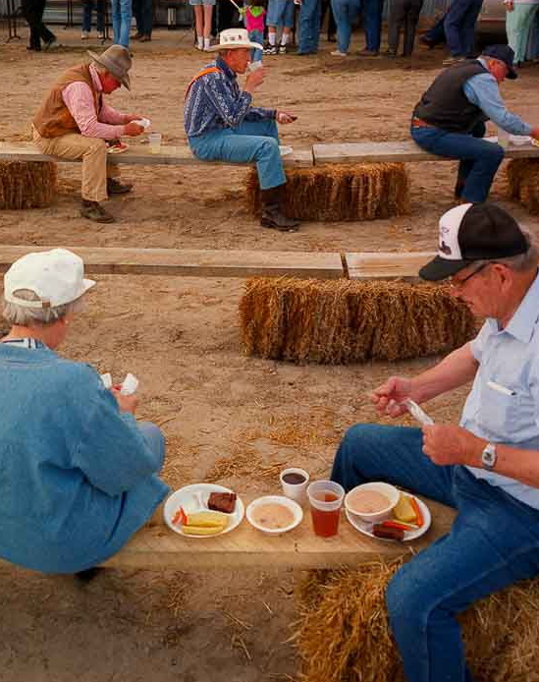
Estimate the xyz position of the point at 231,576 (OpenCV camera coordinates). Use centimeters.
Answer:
(-15, 88, 333)

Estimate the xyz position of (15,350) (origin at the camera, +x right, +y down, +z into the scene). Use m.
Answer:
(-0.72, 0.03, 2.35)

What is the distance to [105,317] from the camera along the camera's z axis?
5.19m

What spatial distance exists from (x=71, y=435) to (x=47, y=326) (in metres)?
0.34

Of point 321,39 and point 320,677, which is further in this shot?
point 321,39

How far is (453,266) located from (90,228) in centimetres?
452

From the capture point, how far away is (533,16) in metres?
11.9

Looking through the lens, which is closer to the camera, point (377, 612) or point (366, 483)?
point (377, 612)

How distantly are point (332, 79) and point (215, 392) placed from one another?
27.1ft

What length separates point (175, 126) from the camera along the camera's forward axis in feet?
29.4

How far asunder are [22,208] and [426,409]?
13.3 feet

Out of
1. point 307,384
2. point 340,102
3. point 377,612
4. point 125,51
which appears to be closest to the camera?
point 377,612

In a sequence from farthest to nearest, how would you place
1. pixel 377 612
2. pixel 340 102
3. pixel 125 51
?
1. pixel 340 102
2. pixel 125 51
3. pixel 377 612

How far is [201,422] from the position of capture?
4.18m

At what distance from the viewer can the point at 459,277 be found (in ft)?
7.97

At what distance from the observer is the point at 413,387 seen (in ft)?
9.81

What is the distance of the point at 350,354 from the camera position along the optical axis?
4804 millimetres

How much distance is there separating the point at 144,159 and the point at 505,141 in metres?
2.83

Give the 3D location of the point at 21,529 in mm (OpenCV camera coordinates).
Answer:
(-724, 543, 2476)

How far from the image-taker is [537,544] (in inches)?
98.6

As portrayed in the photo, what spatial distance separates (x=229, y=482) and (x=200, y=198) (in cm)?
389

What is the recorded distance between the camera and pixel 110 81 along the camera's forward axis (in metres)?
6.18

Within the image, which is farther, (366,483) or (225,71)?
(225,71)
